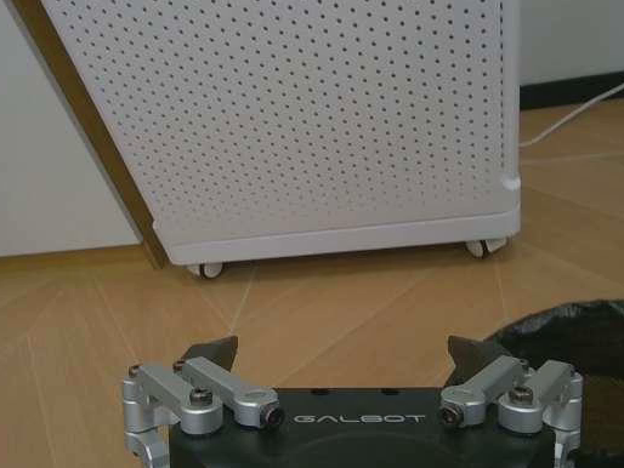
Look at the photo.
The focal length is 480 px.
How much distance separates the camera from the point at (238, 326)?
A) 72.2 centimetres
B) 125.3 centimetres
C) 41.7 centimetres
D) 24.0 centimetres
A) 72.2 centimetres
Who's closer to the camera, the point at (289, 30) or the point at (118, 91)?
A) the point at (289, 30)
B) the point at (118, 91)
A) the point at (289, 30)
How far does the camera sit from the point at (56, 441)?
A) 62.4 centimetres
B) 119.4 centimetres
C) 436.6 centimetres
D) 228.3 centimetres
A) 62.4 centimetres
